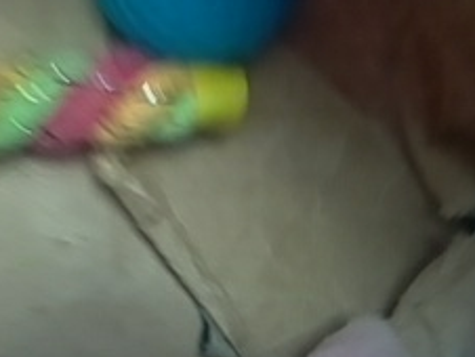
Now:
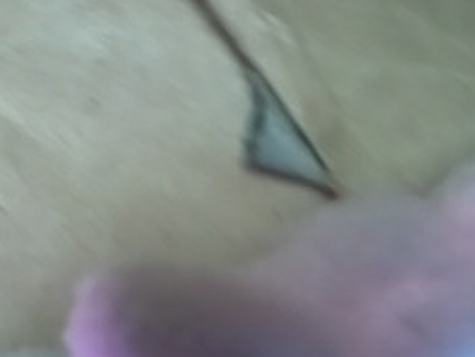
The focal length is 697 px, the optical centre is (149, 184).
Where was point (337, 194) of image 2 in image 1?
out of view
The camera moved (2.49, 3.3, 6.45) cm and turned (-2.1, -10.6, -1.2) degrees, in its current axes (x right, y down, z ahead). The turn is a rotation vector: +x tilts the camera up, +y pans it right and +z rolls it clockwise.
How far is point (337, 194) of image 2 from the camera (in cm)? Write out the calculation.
In image 1: out of view, so can't triangulate
Estimated depth ≈ 7.0 cm
